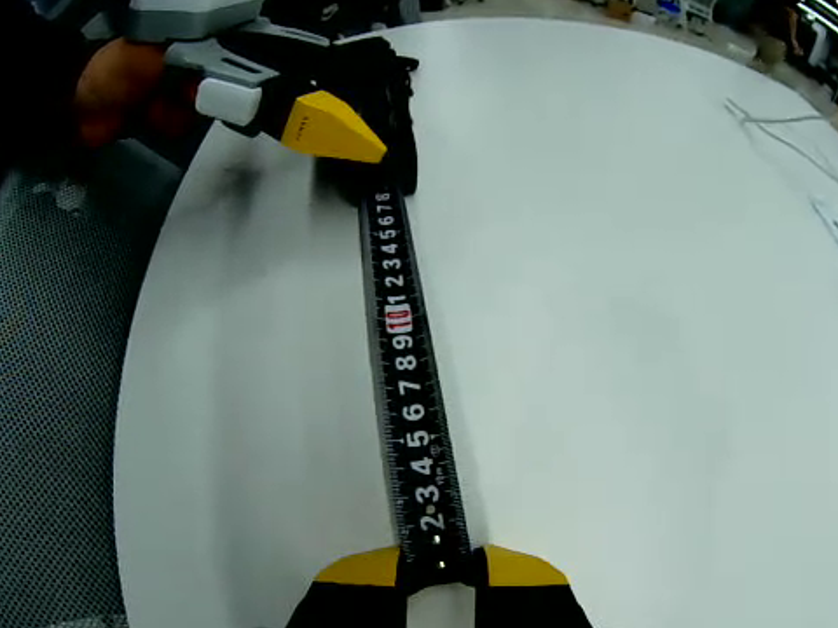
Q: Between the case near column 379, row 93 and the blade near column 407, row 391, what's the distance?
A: Roughly 154 millimetres
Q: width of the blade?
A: Roughly 21 millimetres
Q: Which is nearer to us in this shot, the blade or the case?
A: The blade
